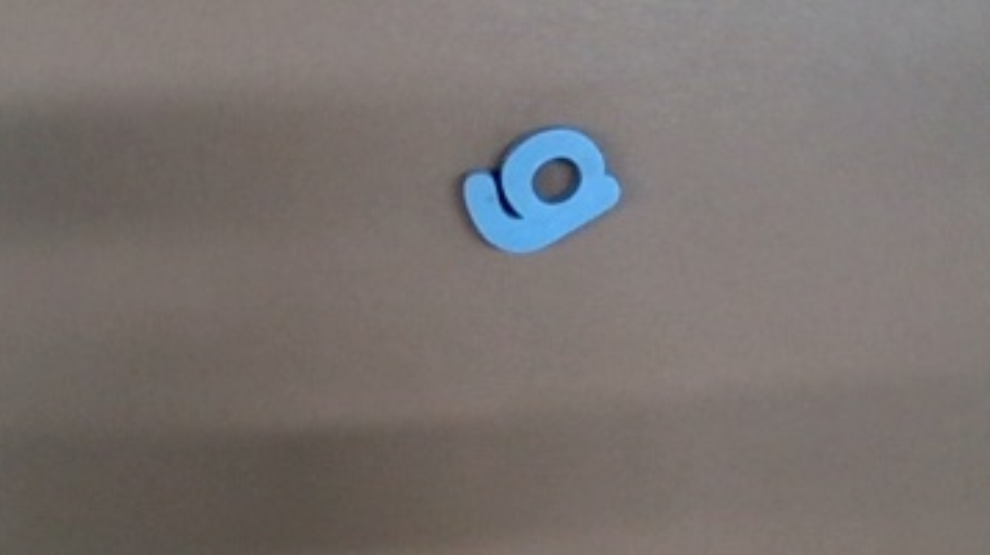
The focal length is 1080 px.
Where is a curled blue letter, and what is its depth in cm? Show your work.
Position in the image: (514, 220)
Edge pixels: (475, 228), (599, 155)
Span in the image = √((599 - 475)² + (228 - 155)²) = 144 px
Actual span ≈ 3.3 cm
Depth = focal length × actual span / span in the image = 1080 × 3.3 / 144 = 24.8 cm
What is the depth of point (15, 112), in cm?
24.6
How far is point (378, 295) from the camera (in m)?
0.256
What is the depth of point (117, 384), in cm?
25.8
